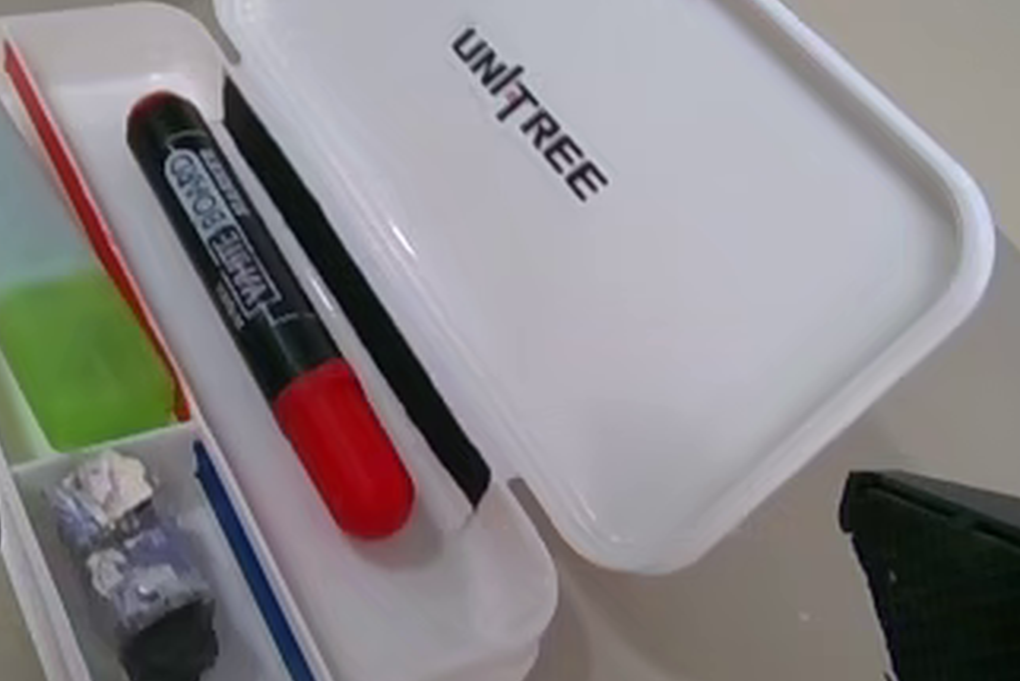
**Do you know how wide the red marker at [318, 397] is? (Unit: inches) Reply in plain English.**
The physical width of the red marker at [318, 397] comes out to 0.7 inches.

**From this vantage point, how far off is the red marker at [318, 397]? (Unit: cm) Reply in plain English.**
From the lens, the red marker at [318, 397] is about 24.4 centimeters away.

